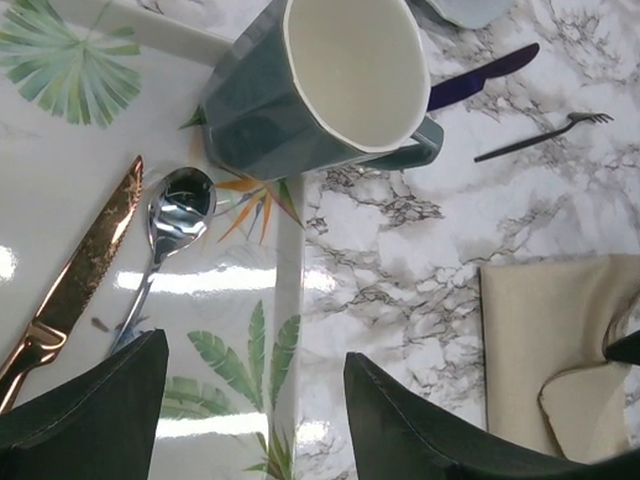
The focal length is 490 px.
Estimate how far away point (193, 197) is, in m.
0.26
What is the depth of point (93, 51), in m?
0.26
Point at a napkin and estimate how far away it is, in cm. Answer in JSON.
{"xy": [554, 314], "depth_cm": 49.3}
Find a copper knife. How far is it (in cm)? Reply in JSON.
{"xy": [48, 330], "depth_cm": 24.4}
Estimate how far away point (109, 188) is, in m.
0.26
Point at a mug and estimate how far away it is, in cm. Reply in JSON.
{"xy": [323, 87], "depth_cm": 23.1}
